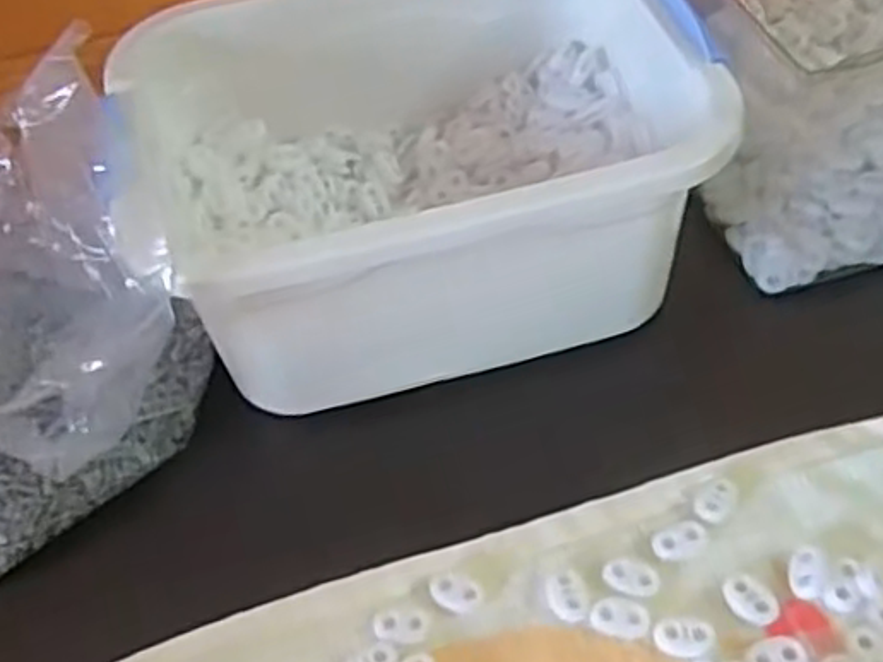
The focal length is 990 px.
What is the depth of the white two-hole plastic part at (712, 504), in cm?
40.1
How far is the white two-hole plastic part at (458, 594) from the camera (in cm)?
38.7
